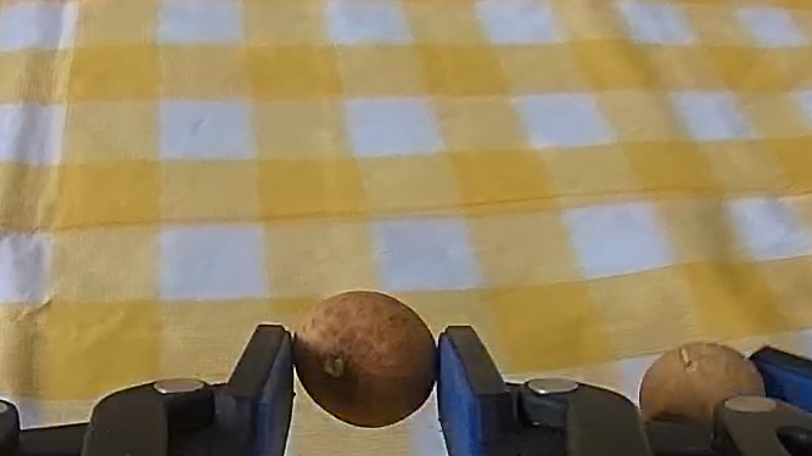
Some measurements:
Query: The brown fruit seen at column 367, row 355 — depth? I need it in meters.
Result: Approximately 0.149 m.
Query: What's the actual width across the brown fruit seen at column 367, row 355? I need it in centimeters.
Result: About 2.5 cm, judging by the image.
